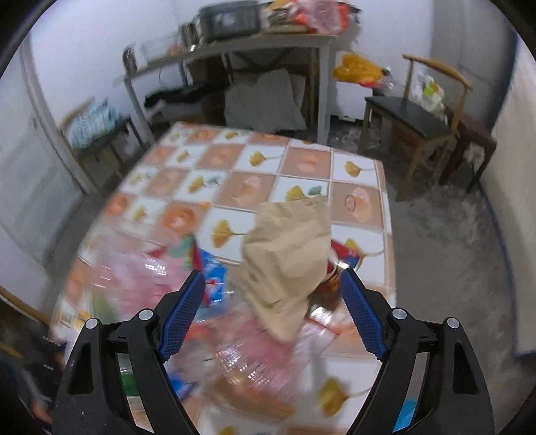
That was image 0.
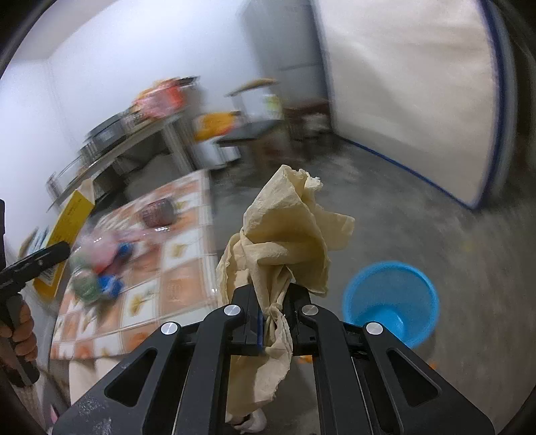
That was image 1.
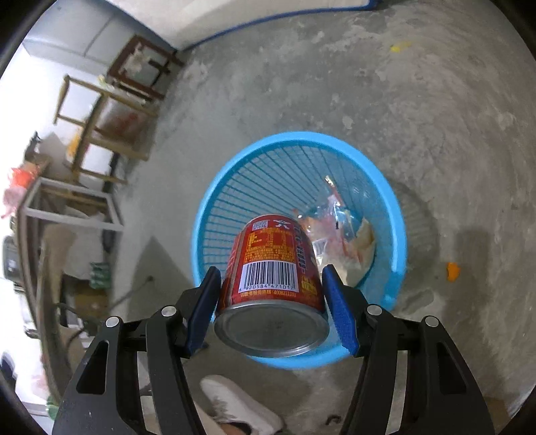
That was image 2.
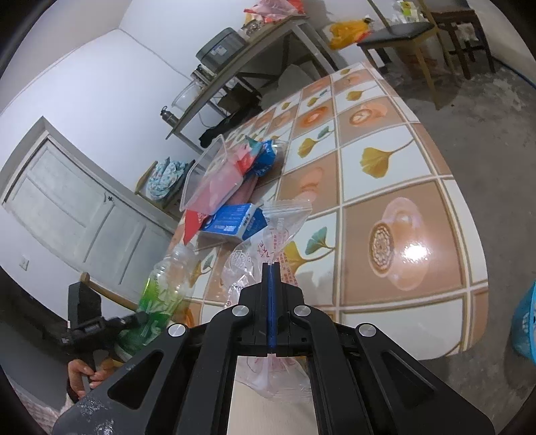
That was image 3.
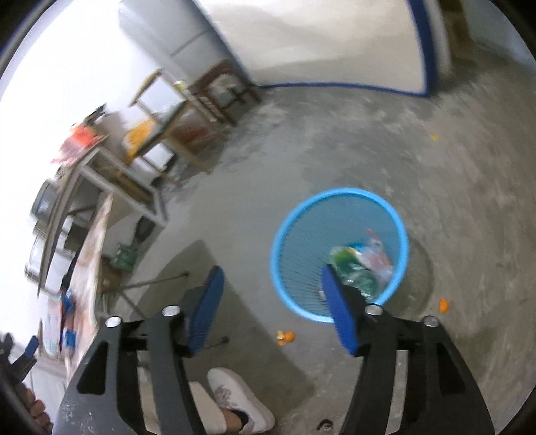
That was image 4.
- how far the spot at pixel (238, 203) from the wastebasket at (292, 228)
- about 0.471 m
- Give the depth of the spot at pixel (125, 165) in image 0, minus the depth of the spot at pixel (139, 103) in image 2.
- 0.376 m
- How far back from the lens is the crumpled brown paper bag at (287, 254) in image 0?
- about 0.188 m
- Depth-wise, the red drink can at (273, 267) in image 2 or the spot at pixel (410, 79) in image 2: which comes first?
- the red drink can at (273, 267) in image 2
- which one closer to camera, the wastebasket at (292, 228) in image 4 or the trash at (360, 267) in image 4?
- the trash
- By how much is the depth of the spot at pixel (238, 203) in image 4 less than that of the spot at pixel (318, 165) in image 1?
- 0.606 m
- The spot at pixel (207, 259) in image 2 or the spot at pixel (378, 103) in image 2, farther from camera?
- the spot at pixel (378, 103) in image 2
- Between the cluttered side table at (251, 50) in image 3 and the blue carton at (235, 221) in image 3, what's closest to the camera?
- the blue carton
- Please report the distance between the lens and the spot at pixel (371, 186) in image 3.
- about 0.176 m
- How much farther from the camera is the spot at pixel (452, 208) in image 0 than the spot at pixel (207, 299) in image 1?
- 0.580 m
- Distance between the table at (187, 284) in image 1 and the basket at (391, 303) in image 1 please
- about 0.582 m
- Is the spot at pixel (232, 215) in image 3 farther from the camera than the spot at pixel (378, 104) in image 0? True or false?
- false
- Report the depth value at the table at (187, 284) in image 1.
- about 0.302 m
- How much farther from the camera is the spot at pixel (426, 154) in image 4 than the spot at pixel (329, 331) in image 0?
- 0.299 m
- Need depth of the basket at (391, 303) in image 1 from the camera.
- about 0.535 m
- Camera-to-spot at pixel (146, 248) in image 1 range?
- about 0.417 m
